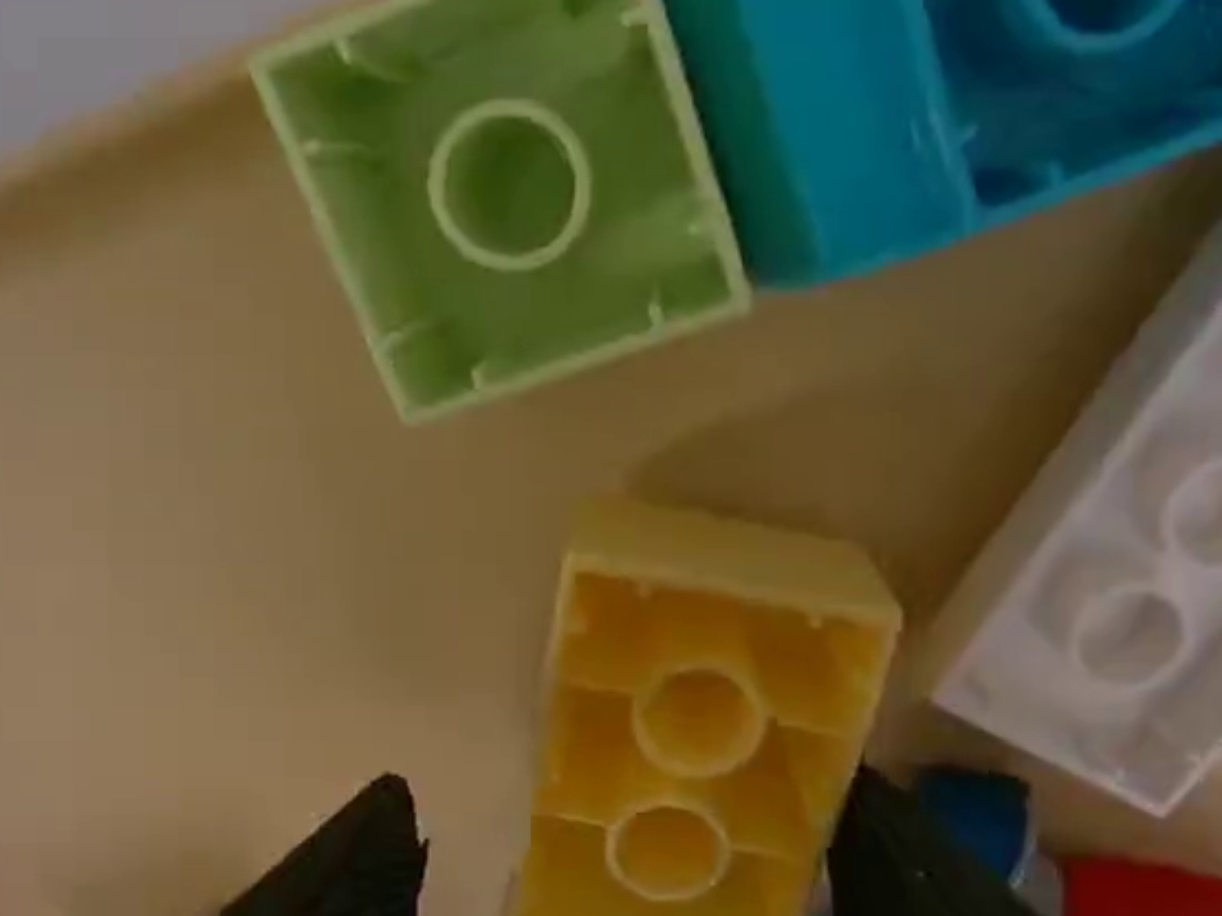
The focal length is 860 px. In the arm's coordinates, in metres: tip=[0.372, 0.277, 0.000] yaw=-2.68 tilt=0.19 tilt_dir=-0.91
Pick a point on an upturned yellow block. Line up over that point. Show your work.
Upturned yellow block: at (701, 721)
Going straight down, the gripper lands at: (624, 815)
Error right in the image ≈ 0.008 m
Error up in the image ≈ 0.014 m
Image right, in the arm's axes = (cos(yaw), sin(yaw)) = (cos(-2.68), sin(-2.68)) = (-0.895, -0.445)
Image up, in the arm's axes = (-sin(yaw), cos(yaw)) = (0.445, -0.895)
Move = error right * image right + error up * image up = 0.008 * (-0.895, -0.445) + 0.014 * (0.445, -0.895) = (-0.001, -0.016) m
Goal = tip + move = (0.372, 0.277) + (-0.001, -0.016) = (0.371, 0.261) m
Length of the move = sqrt((-0.001)^2 + (-0.016)^2) = 0.016 m
Lined up to begin with (within 0.02 m)? 0.016 < 0.02, so yes
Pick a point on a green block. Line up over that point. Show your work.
Green block: at (509, 188)
Going straight down, the gripper lands at: (624, 815)
Error right in the image ≈ -0.010 m
Error up in the image ≈ 0.065 m
Image right, in the arm's axes = (cos(yaw), sin(yaw)) = (cos(-2.68), sin(-2.68)) = (-0.895, -0.445)
Image up, in the arm's axes = (-sin(yaw), cos(yaw)) = (0.445, -0.895)
Move = error right * image right + error up * image up = -0.010 * (-0.895, -0.445) + 0.065 * (0.445, -0.895) = (0.038, -0.054) m
Goal = tip + move = (0.372, 0.277) + (0.038, -0.054) = (0.410, 0.223) m
Length of the move = sqrt(0.038^2 + (-0.054)^2) = 0.066 m
Lined up to begin with (within 0.02 m)? 0.066 >= 0.02, so no
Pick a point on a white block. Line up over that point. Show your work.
White block: at (1174, 560)
Going straight down, the gripper lands at: (624, 815)
Error right in the image ≈ 0.057 m
Error up in the image ≈ 0.029 m
Image right, in the arm's axes = (cos(yaw), sin(yaw)) = (cos(-2.68), sin(-2.68)) = (-0.895, -0.445)
Image up, in the arm's axes = (-sin(yaw), cos(yaw)) = (0.445, -0.895)
Move = error right * image right + error up * image up = 0.057 * (-0.895, -0.445) + 0.029 * (0.445, -0.895) = (-0.038, -0.051) m
Goal = tip + move = (0.372, 0.277) + (-0.038, -0.051) = (0.334, 0.226) m
Length of the move = sqrt((-0.038)^2 + (-0.051)^2) = 0.064 m
Lined up to begin with (within 0.02 m)? 0.064 >= 0.02, so no
